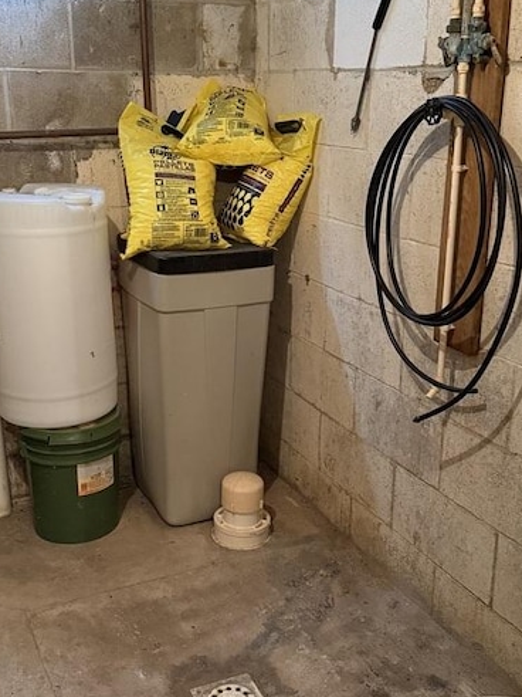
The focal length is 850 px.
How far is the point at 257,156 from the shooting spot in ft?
8.92

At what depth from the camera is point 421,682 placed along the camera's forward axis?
215 centimetres

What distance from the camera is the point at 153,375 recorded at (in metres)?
2.74

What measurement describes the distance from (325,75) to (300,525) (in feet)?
4.82

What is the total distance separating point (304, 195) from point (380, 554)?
118cm

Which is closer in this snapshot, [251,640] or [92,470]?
[251,640]

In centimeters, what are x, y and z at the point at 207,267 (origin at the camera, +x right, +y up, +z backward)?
(-16, 25, -261)

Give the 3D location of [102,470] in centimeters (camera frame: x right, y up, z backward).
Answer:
(-52, -40, -274)

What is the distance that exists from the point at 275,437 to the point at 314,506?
34 centimetres

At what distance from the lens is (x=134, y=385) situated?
296cm

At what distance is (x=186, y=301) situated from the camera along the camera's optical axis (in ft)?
8.54

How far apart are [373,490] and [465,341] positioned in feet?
2.31

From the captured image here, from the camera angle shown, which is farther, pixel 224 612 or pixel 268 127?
pixel 268 127

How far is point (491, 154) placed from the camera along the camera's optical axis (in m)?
1.91

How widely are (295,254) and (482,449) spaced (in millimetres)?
1073

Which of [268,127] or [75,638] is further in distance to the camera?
[268,127]

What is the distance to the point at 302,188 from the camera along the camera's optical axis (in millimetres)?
2757

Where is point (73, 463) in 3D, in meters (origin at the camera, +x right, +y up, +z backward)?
(-0.60, -0.37, -2.67)

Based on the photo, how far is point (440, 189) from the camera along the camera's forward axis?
216cm

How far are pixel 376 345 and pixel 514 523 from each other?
2.23 feet

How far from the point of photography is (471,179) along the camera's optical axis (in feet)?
6.56
